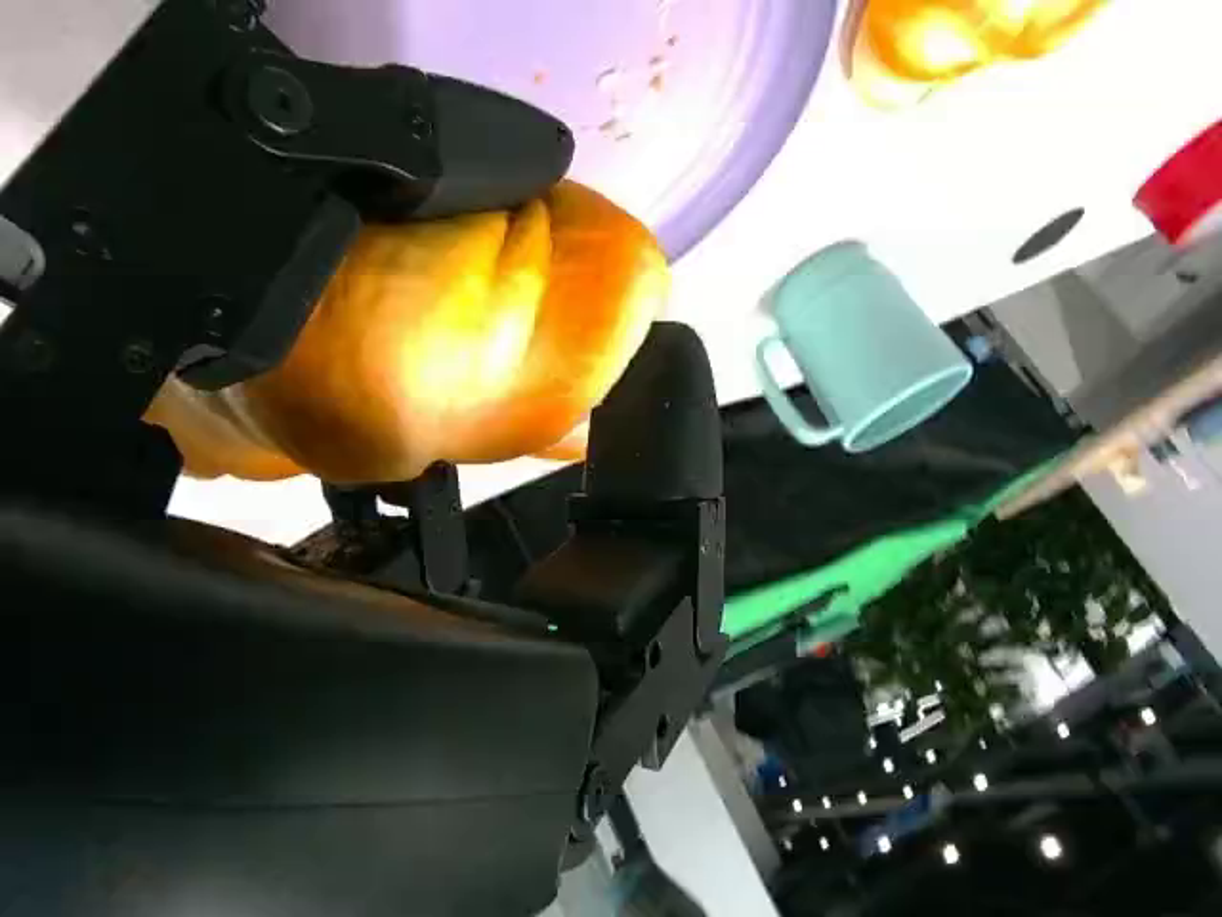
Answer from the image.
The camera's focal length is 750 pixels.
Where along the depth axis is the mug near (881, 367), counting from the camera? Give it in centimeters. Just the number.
38.7

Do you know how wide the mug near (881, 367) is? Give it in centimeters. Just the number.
9.4

